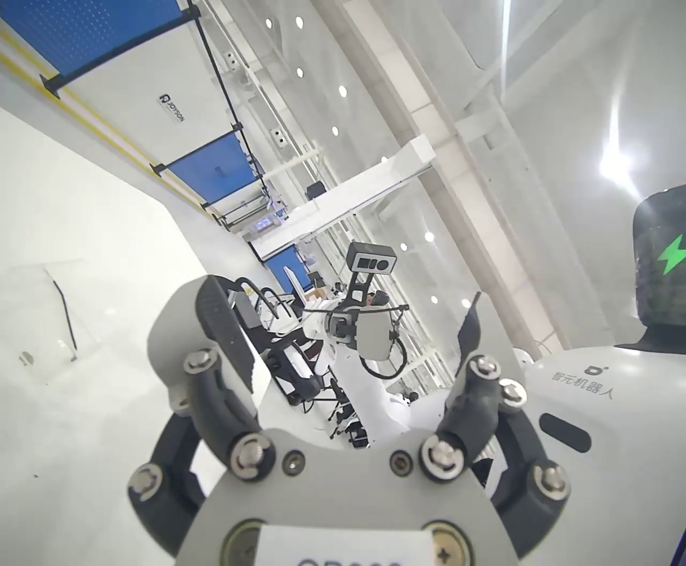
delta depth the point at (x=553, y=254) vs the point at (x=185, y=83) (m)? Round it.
roughly 1.7 m
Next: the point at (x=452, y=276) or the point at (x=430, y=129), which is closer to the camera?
the point at (x=430, y=129)
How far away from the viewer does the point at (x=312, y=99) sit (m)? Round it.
roughly 5.6 m
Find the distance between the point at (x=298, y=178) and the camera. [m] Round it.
roughly 6.0 m
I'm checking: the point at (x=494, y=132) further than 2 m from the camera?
yep
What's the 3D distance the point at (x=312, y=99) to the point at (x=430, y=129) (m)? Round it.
roughly 3.0 m
